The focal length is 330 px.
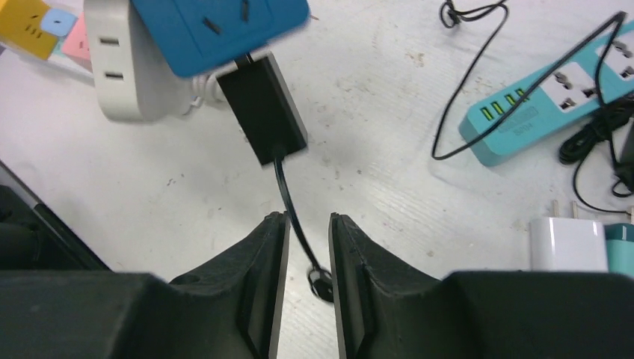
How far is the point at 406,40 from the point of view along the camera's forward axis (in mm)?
327

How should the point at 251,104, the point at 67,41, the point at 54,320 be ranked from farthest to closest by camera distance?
the point at 67,41
the point at 251,104
the point at 54,320

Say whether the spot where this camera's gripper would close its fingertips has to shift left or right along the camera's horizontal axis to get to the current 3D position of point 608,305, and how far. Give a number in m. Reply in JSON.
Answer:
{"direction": "right", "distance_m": 0.032}

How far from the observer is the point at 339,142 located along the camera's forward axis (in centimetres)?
31.5

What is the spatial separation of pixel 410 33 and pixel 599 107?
174 millimetres

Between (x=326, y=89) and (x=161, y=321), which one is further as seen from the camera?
(x=326, y=89)

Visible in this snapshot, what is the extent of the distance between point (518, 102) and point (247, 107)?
0.736 ft

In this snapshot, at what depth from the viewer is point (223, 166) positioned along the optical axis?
1.105 ft

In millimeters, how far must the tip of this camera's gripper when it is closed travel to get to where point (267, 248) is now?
53

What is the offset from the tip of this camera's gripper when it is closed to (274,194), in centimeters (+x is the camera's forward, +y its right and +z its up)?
(16.8, -3.6, 0.3)

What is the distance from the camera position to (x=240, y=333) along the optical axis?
60 mm

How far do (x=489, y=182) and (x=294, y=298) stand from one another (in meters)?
0.197

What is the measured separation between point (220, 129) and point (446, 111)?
22.8 centimetres

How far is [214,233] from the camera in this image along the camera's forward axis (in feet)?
1.054

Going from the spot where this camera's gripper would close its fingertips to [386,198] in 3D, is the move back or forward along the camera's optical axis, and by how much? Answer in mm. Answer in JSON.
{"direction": "forward", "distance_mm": 143}

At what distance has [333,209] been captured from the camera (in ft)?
0.986

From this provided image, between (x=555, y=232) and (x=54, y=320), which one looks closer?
(x=54, y=320)

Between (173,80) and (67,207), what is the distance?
1.023 ft

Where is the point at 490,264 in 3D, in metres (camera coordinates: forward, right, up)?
(0.262, 0.143, -0.069)

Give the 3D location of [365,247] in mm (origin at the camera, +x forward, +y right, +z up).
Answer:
(99, 16, -21)

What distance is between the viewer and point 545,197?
26.4 centimetres

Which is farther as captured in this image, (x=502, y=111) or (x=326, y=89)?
(x=326, y=89)

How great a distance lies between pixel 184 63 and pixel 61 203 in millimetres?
357

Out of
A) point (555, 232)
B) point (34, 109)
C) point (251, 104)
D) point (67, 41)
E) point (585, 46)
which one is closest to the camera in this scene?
point (251, 104)

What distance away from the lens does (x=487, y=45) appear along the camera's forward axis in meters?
0.305

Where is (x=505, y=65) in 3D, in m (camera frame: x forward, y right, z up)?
(0.298, 0.177, 0.105)

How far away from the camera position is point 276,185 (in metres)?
0.319
